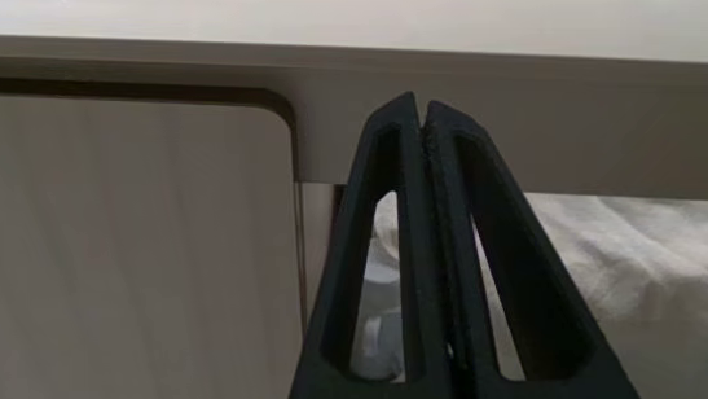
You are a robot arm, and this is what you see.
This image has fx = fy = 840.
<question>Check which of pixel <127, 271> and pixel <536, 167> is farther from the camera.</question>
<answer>pixel <127, 271></answer>
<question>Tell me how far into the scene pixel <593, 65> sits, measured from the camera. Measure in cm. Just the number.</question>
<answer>41.8</answer>
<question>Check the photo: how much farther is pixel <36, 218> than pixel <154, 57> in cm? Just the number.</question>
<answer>8.8</answer>
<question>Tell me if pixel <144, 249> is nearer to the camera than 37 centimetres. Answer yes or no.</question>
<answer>no</answer>
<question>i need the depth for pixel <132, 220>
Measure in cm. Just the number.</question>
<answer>51.3</answer>
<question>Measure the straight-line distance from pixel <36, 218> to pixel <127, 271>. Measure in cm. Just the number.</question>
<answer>6.7</answer>
